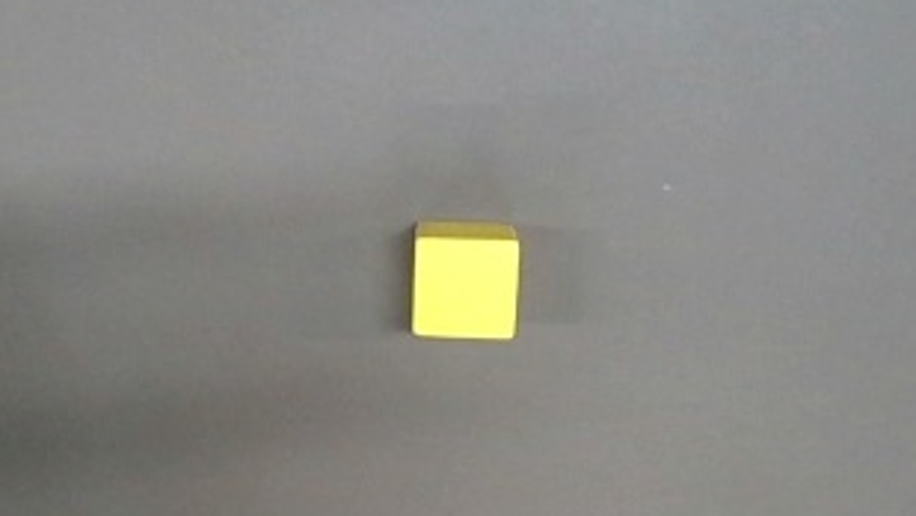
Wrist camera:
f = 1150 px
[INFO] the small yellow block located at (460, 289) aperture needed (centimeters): 4.8
